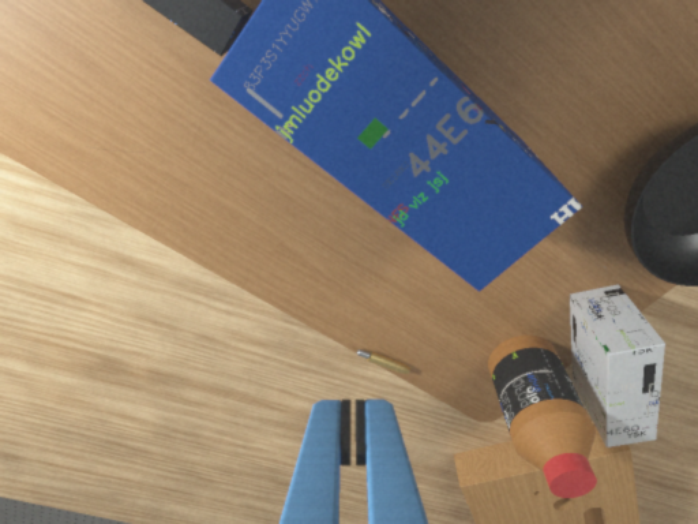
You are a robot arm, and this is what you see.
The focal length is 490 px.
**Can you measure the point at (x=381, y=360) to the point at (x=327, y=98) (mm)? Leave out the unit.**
254

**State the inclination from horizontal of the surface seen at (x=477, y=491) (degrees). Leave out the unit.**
0

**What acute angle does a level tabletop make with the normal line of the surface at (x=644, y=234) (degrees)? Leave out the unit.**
54

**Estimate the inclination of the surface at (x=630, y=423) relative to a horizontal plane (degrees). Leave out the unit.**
0

